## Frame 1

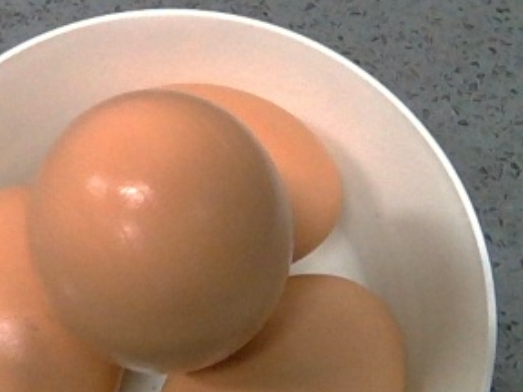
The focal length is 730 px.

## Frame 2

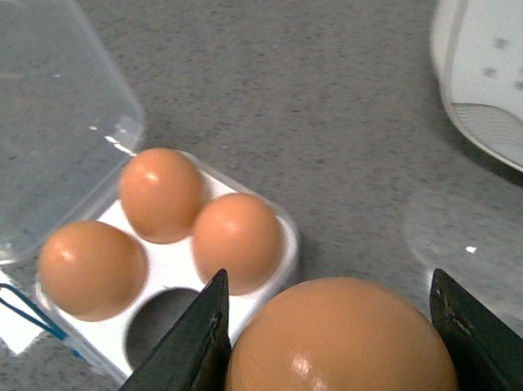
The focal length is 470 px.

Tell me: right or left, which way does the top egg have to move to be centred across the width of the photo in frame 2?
right
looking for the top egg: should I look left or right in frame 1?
left
